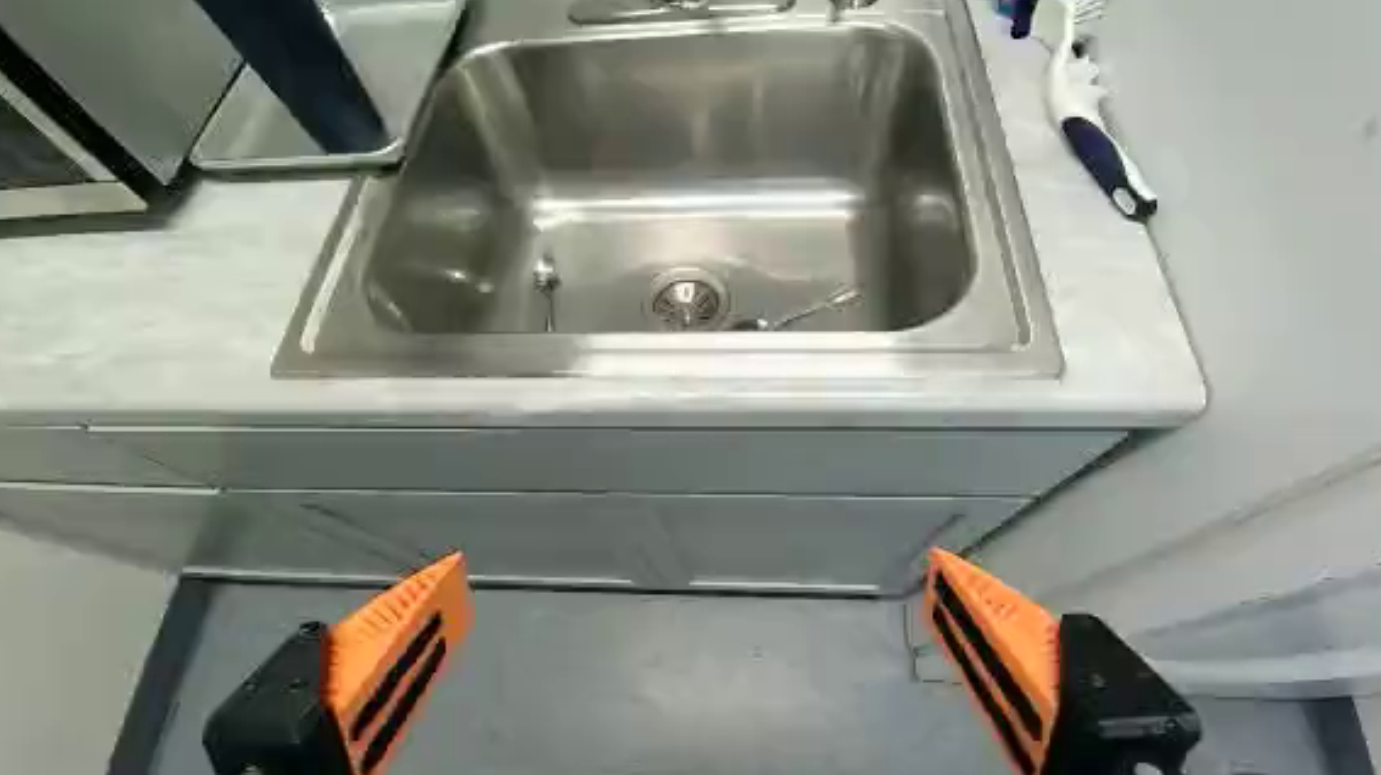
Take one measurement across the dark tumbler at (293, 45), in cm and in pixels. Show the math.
True span ≈ 7.4 cm
Endpoints: (253, 69), (328, 26)
Apparent span = √((328 - 253)² + (69 - 26)²) = 86 px
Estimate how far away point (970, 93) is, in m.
0.564
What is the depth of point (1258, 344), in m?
0.369
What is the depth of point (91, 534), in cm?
93.9
